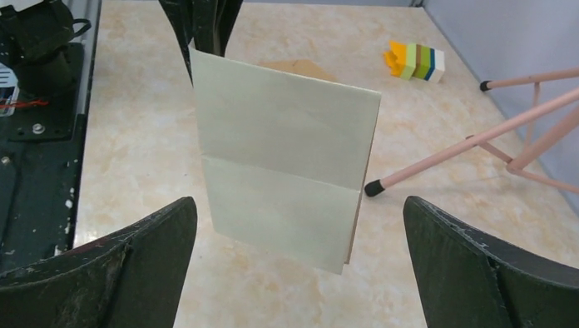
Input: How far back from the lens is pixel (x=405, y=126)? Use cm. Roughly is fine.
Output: Roughly 60 cm.
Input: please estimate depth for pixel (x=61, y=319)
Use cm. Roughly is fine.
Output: Pixel (x=61, y=319) sits about 7 cm away.
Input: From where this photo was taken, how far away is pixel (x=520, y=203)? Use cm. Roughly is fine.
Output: Maybe 54 cm.
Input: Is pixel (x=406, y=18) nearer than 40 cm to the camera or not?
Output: No.
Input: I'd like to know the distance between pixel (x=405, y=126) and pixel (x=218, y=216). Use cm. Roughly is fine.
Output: Estimated: 45 cm.
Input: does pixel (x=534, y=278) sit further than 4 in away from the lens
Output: No.
